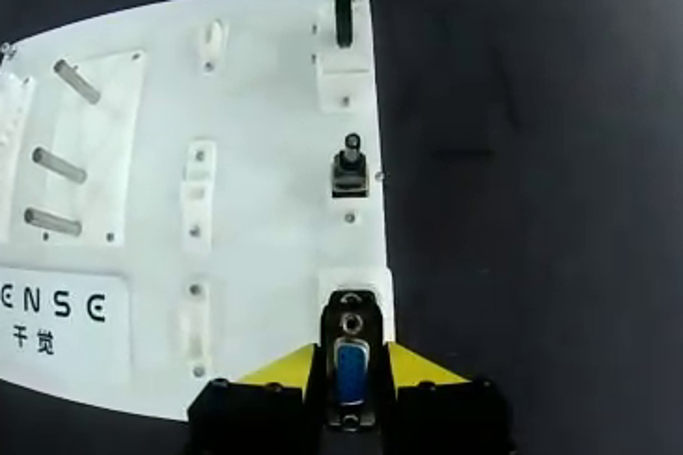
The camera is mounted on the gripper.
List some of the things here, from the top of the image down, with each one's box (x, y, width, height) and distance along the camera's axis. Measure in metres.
- metal peg: [54, 60, 47, 44], 0.153 m
- black toggle switch: [332, 134, 37, 64], 0.164 m
- metal peg: [32, 147, 56, 38], 0.142 m
- metal peg: [24, 207, 58, 30], 0.140 m

